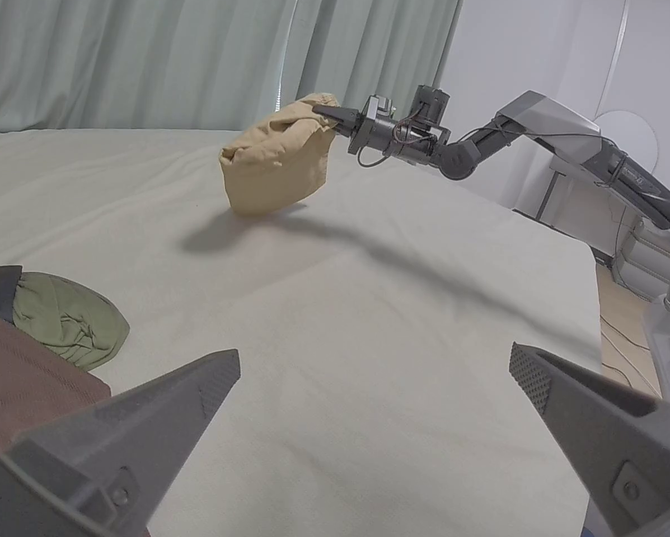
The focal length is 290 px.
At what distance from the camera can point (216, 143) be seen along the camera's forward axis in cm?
95.0

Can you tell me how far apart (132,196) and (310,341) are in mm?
462

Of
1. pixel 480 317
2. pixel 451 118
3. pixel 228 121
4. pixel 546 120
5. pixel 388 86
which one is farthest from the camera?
pixel 451 118

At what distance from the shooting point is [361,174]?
0.99 metres

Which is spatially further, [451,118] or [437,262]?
[451,118]

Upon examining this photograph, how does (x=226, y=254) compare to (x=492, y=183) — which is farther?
(x=492, y=183)

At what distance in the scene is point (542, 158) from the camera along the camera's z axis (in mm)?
2001

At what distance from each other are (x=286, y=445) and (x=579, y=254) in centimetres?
108.5

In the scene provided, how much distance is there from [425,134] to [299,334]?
1.154ft

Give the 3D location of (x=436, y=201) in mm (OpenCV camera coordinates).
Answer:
(340, -219, 917)

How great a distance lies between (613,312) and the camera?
4.527ft

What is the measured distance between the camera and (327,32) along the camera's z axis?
112.2 centimetres

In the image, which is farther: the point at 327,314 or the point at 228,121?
the point at 228,121

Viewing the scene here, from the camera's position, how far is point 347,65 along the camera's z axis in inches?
52.71

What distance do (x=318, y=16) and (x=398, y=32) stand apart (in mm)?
622

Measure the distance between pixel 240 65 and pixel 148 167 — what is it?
72.7cm

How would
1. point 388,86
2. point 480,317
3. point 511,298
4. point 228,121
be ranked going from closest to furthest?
point 480,317
point 511,298
point 228,121
point 388,86

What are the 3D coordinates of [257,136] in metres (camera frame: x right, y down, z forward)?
(-0.116, -0.184, 0.383)

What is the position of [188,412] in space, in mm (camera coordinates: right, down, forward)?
(-42, 43, 79)

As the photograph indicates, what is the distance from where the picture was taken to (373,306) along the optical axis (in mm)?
433

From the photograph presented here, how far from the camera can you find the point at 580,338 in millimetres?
439

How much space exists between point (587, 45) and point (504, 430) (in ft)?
9.82

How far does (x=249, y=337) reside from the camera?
0.34 metres
